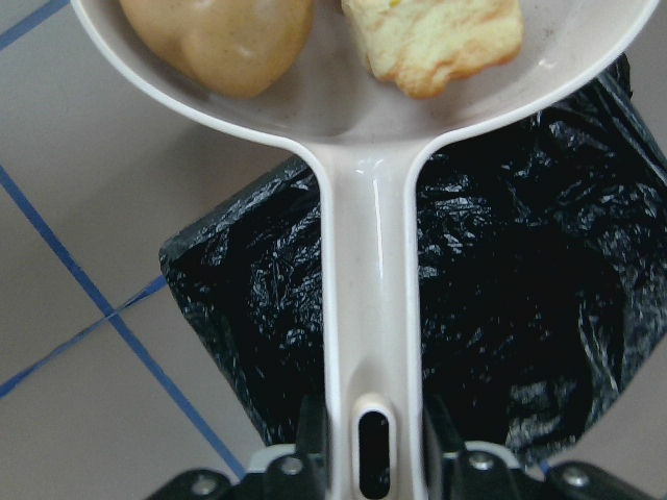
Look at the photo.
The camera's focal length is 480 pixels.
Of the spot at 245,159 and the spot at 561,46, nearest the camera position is the spot at 561,46.
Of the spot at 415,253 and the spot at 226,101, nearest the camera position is the spot at 415,253.
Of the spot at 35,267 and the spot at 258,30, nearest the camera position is the spot at 258,30.
